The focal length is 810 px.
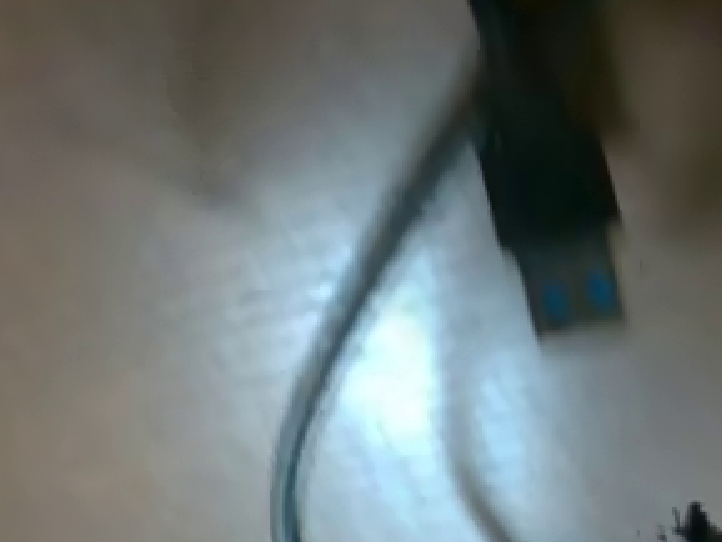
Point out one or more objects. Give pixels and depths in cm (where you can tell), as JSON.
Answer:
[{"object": "black cable", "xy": [288, 493]}, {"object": "blue insert", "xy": [598, 288], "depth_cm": 12.9}]

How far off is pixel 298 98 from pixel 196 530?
94 mm

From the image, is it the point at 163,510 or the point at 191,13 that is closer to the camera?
the point at 191,13

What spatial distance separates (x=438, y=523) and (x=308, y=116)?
0.272 ft

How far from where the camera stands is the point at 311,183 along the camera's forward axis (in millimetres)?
128

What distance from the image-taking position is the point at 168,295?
0.458 ft

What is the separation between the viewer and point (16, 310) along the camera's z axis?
0.474ft

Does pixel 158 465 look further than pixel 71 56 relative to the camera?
Yes

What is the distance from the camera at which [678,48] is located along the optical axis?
0.375 ft

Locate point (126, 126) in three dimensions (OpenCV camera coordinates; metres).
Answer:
(-0.037, -0.023, 0.127)

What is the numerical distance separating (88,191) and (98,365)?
0.114 ft

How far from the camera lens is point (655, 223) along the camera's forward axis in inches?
4.96

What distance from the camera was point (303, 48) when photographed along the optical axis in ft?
0.39

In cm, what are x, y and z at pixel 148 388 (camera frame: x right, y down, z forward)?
(-4.0, 2.2, 14.9)

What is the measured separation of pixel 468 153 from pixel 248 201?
0.04 meters

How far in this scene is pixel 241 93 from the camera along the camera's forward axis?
0.12 metres

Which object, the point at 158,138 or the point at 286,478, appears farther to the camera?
the point at 286,478

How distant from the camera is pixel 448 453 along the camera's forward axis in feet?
0.49
